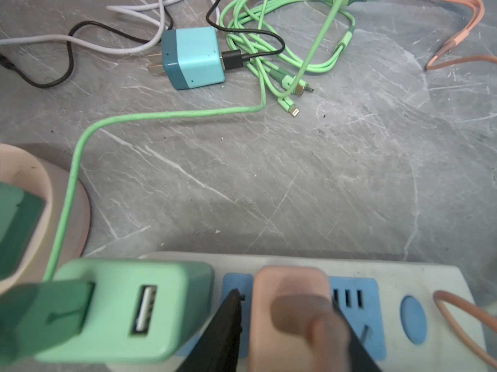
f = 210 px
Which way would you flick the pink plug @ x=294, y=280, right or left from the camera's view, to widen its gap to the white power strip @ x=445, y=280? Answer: left
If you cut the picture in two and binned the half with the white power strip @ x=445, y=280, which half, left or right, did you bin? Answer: right
